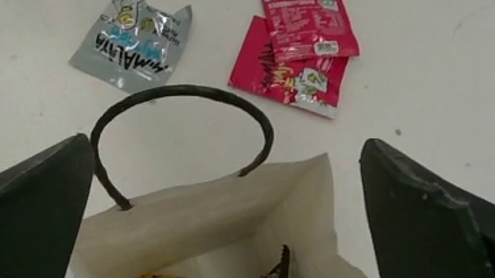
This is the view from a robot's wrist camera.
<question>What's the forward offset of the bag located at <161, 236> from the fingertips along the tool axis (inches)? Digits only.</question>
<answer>1.7</answer>
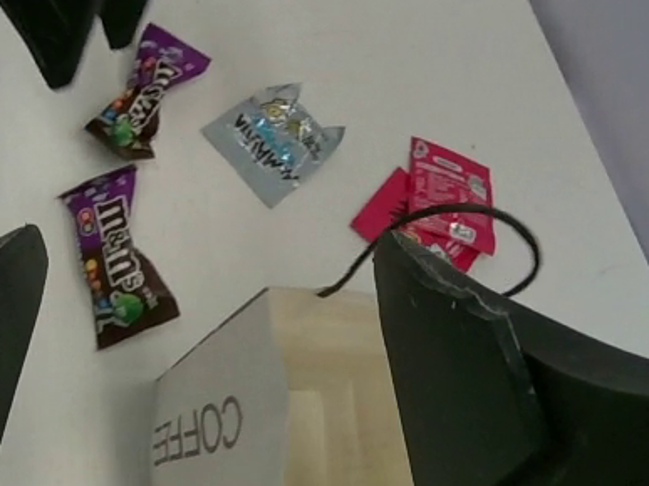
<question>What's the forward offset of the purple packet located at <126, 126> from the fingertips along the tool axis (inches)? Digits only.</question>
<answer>10.8</answer>
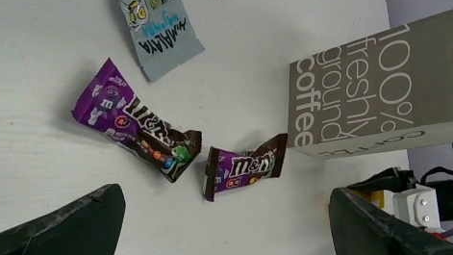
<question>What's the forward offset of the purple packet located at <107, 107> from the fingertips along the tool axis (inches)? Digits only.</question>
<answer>5.8</answer>
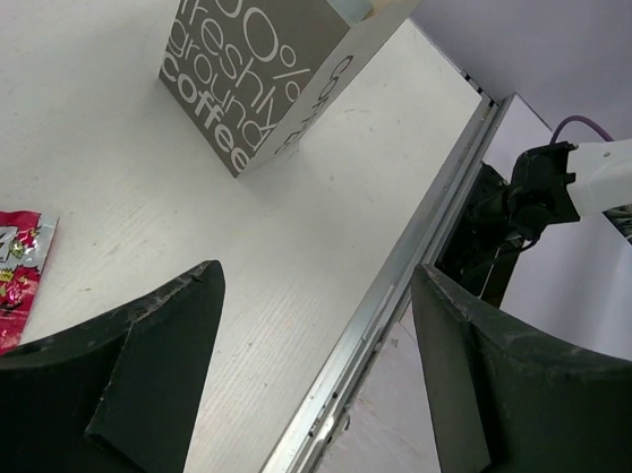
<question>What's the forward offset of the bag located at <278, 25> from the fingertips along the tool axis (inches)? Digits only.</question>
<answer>8.2</answer>
